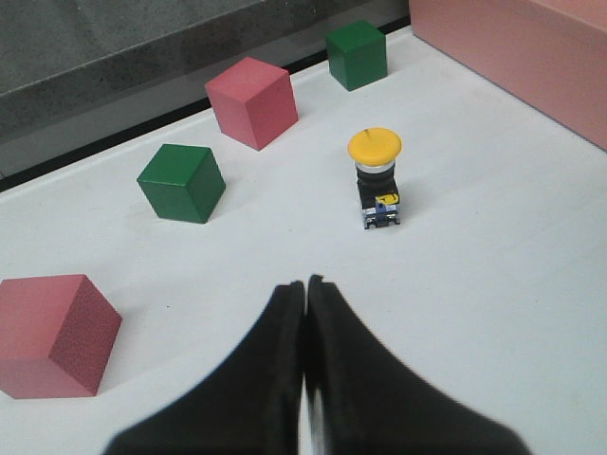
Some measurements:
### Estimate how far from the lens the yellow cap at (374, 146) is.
32.8 cm.

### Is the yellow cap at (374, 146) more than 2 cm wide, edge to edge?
Yes

